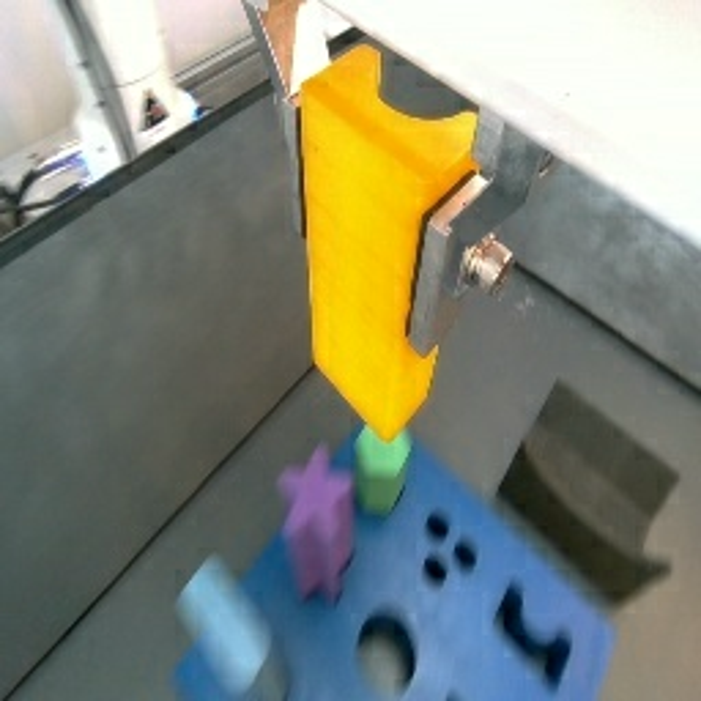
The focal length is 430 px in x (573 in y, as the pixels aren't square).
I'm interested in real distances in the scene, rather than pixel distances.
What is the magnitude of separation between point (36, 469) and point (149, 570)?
0.367 feet

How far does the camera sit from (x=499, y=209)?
0.100 meters

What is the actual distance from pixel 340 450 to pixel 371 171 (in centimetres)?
28.0

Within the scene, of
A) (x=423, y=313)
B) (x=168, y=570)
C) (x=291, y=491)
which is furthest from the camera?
(x=168, y=570)

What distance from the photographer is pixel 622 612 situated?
0.363 meters

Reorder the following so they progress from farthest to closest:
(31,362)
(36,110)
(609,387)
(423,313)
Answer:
(36,110) > (609,387) > (31,362) > (423,313)

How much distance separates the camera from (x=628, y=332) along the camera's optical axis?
1.609ft

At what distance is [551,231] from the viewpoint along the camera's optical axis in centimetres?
53.2

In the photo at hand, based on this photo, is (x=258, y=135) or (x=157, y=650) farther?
(x=258, y=135)

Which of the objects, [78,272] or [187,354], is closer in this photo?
[78,272]

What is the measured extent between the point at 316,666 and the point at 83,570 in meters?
0.208

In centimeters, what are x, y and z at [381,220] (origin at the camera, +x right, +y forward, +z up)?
(1.1, 12.3, 2.9)

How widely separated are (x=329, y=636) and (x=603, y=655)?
19.6cm

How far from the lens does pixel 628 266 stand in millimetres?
492

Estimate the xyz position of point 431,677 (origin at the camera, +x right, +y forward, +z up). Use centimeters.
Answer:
(6.2, 29.6, -17.0)

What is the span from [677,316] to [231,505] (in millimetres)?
500

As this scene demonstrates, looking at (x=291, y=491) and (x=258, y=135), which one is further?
(x=258, y=135)

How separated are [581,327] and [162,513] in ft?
1.602

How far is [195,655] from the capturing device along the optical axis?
0.994 ft

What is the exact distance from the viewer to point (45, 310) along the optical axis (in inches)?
13.31

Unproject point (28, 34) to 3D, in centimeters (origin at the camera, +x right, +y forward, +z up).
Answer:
(-51.4, 69.8, 39.3)

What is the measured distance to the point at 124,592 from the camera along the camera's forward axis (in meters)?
0.370

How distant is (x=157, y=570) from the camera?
37.8 centimetres
